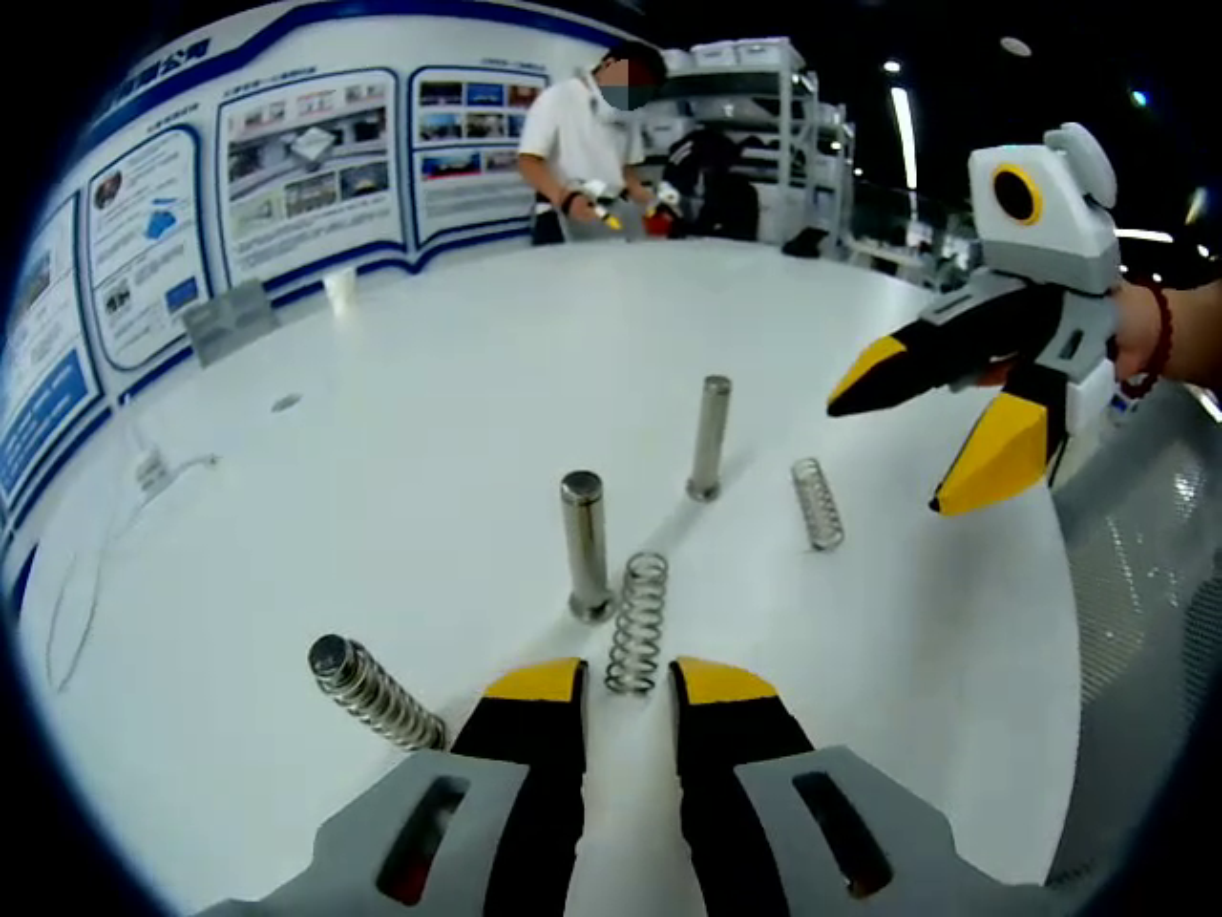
How far does the short spring at (642, 597) lie from the point of view of this shot? Round it. 15 centimeters
Planning a pinch grasp: is the short spring at (642, 597) narrower than the 3 centimeters finger gap? yep
